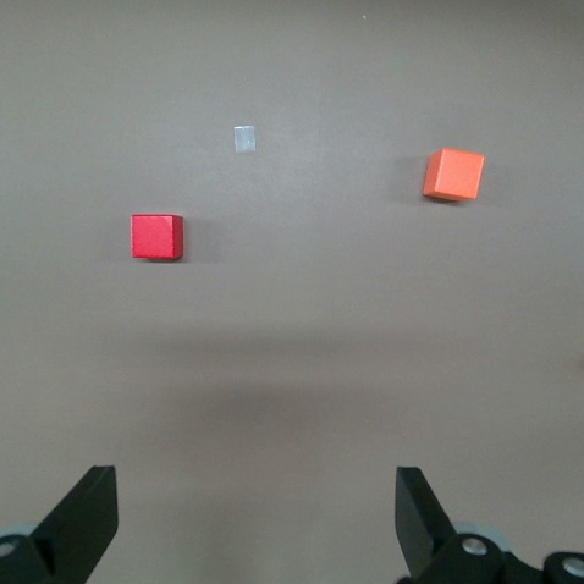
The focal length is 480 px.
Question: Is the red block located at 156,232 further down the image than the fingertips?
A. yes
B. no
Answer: B

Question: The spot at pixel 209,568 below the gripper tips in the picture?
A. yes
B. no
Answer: A

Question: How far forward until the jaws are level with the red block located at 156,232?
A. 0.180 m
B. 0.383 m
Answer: B

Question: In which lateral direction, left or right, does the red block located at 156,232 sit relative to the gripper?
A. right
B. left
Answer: B

